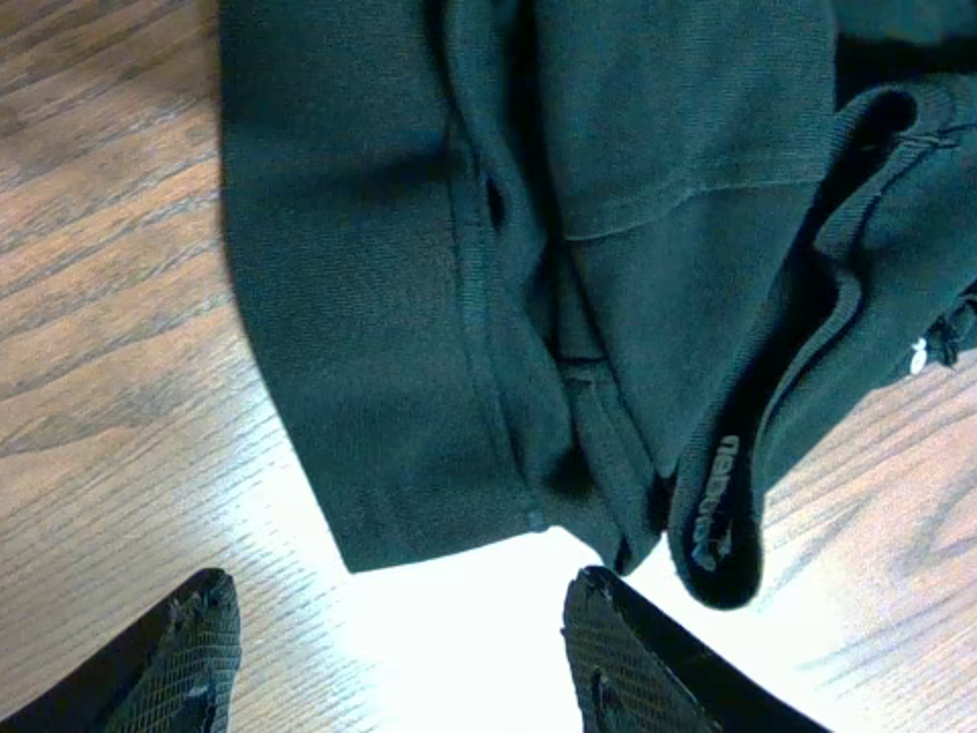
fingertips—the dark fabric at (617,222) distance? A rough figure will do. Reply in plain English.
approx 11cm

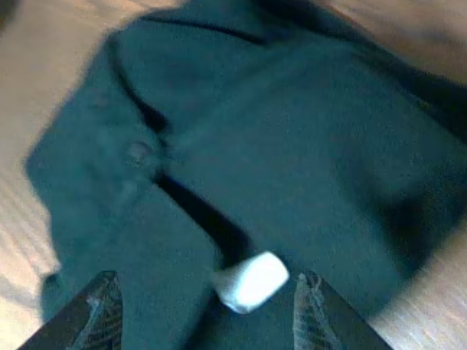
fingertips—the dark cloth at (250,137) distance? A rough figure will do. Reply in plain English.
approx 9cm

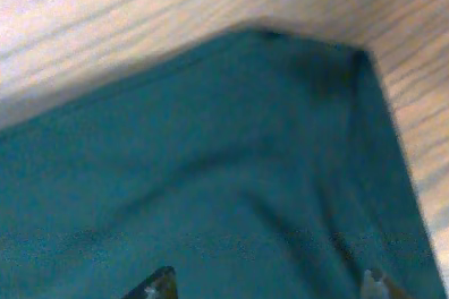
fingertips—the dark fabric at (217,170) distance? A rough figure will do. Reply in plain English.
approx 14cm

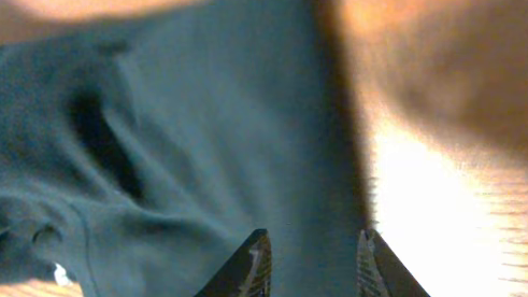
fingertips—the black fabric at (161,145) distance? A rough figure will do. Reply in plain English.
approx 15cm

